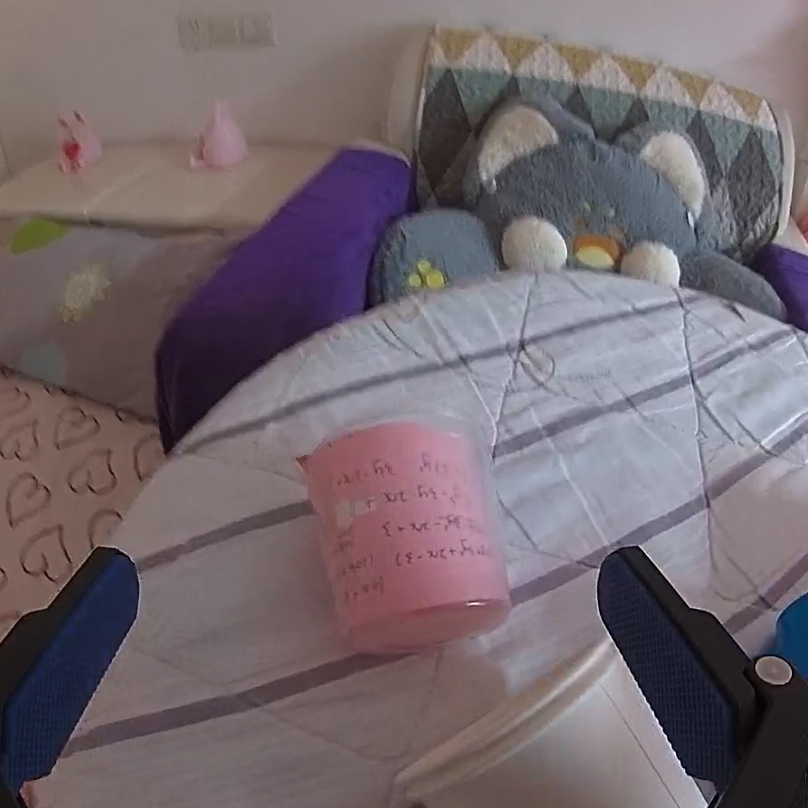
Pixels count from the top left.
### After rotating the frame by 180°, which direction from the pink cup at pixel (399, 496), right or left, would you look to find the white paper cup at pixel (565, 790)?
left

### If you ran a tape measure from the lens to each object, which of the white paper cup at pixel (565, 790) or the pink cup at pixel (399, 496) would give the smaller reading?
the white paper cup

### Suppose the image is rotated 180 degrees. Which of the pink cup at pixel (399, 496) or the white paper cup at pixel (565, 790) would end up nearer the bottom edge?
the pink cup

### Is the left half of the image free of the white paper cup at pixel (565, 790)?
yes

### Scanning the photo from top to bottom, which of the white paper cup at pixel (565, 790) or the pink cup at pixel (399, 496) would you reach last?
the white paper cup

